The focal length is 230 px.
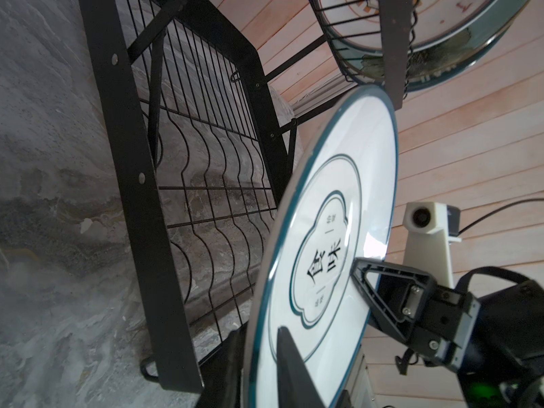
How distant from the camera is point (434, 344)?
0.202 m

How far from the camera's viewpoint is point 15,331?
13.0 cm

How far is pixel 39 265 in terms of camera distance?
149 millimetres

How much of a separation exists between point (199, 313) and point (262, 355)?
198mm

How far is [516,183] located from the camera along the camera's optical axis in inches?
22.68

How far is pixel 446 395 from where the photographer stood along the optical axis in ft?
1.995

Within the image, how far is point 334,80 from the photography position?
75.3 cm

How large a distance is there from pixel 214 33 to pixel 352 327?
1.396 ft

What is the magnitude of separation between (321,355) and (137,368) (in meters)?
0.151

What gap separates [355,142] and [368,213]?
0.251ft

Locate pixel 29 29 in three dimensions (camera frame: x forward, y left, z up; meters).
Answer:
(0.184, 0.204, 0.137)

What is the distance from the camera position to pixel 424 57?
262 mm

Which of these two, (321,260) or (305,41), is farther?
(305,41)

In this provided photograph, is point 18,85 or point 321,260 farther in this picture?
point 18,85

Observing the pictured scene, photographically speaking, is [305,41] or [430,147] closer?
[305,41]

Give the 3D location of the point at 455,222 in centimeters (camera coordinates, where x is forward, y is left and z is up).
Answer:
(25.4, -19.4, -1.9)

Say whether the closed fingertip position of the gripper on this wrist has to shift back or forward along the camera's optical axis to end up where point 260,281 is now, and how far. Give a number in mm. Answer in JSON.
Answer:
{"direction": "back", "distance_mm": 22}

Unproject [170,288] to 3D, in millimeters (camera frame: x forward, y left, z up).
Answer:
(157, 73, -56)

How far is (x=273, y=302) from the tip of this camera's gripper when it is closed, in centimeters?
1.8

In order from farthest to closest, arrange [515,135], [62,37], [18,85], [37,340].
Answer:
[515,135]
[62,37]
[18,85]
[37,340]

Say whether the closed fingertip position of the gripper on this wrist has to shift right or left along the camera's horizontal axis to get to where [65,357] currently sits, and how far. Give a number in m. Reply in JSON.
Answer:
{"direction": "left", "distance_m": 0.136}

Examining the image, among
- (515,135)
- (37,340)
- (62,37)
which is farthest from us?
(515,135)

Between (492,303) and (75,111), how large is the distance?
43.9 cm

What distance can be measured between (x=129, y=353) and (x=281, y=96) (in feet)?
2.328

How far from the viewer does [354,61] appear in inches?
10.81

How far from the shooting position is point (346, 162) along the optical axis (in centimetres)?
13.7

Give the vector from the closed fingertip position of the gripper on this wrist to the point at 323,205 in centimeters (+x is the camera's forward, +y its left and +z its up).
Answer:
(4.1, -3.5, 5.2)
